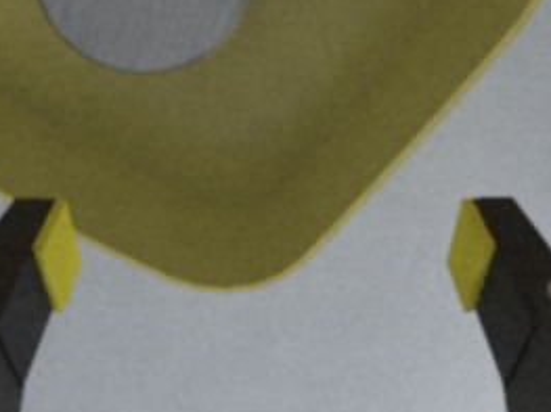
1. What's the distance to the spot at (202, 358) from the camera position? Roughly is fine. Answer in a sentence.
The depth of the spot at (202, 358) is 38 cm.
2. i need the depth for the spot at (317, 151)
Roughly is fine. Answer in a sentence.
The spot at (317, 151) has a depth from the camera of 27 cm.
3. how far is the spot at (549, 65) from the spot at (202, 358) in real life
Roughly is fine. Answer in a sentence.
The 3D distance between the spot at (202, 358) and the spot at (549, 65) comes to 29 cm.
4. What distance separates the spot at (162, 3) from the spot at (451, 302)? Roughly is fine. Answer in a sentence.
Measured in 3D, the distance from the spot at (162, 3) to the spot at (451, 302) is 26 cm.
5. Compute the norm of the vector from the spot at (317, 151) to the spot at (174, 105). Roughly is fine. Answer in a sentence.
distance from the spot at (317, 151) to the spot at (174, 105) is roughly 7 cm
6. does the spot at (174, 105) sit further than 10 cm away from the lens
Yes.
